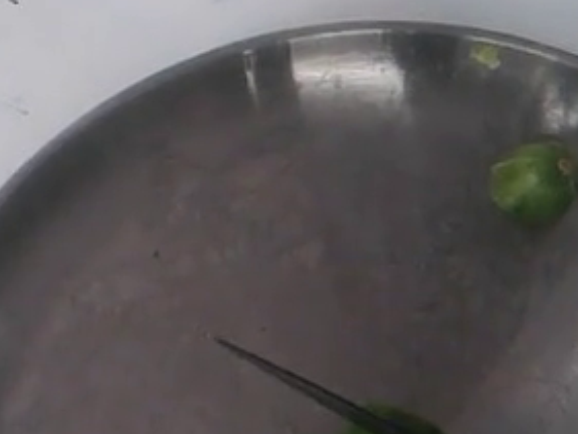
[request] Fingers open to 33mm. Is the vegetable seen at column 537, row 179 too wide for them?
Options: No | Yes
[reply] No
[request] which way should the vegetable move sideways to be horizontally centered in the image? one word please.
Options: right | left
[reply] left
